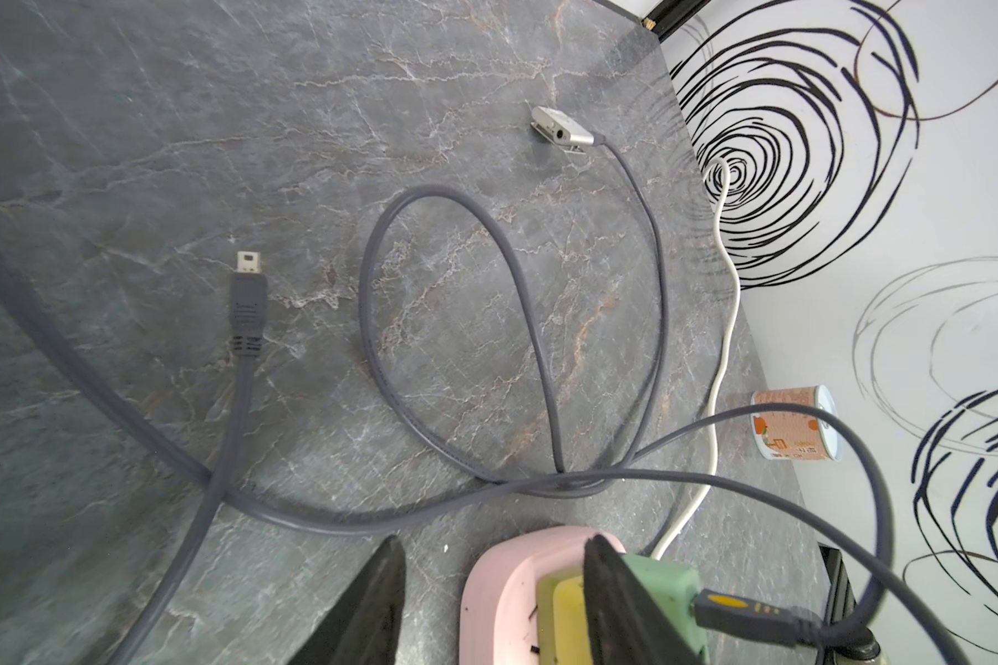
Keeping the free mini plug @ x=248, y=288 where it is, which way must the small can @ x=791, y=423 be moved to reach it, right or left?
left
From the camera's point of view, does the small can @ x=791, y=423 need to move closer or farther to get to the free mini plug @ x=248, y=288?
closer
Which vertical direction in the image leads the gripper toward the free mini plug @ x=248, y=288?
up
